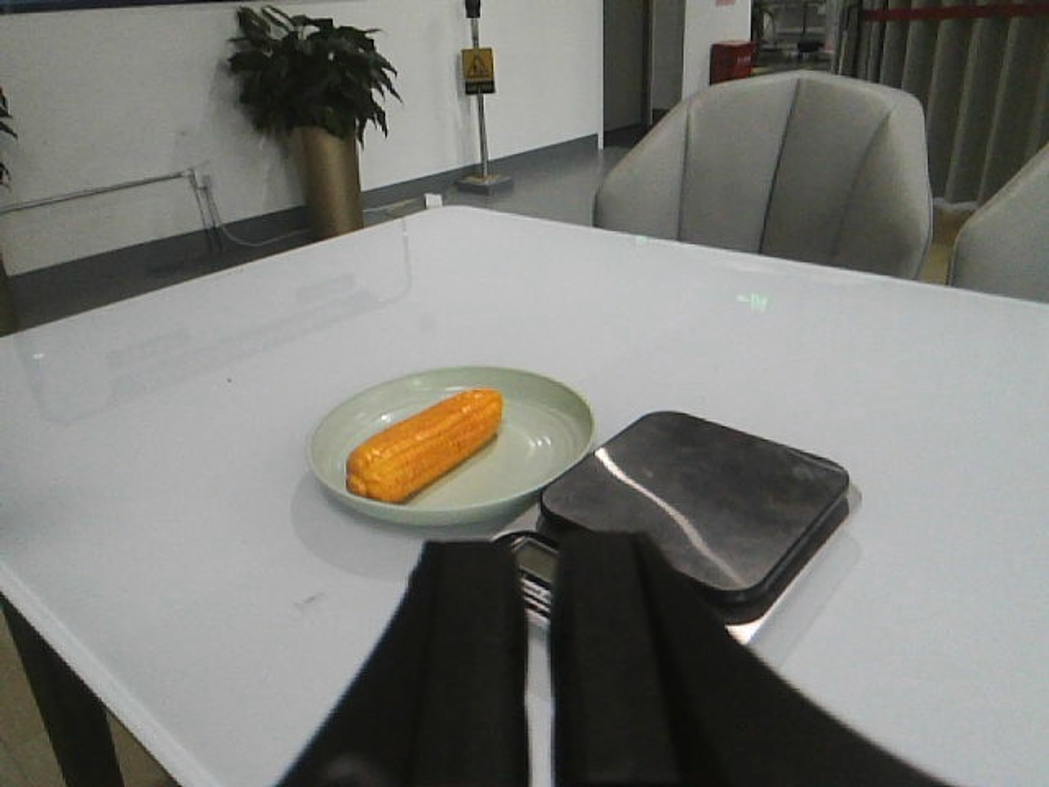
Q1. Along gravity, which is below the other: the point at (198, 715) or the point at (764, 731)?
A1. point at (198, 715)

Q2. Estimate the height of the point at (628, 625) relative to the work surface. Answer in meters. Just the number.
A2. 0.237

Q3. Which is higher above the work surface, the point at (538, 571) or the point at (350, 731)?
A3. point at (350, 731)

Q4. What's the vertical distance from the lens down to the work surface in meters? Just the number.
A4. 0.301

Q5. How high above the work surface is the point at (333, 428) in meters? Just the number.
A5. 0.022

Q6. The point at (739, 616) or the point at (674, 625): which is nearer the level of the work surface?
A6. point at (739, 616)

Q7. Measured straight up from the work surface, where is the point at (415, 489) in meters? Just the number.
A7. 0.015

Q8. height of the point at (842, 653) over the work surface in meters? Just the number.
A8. 0.000

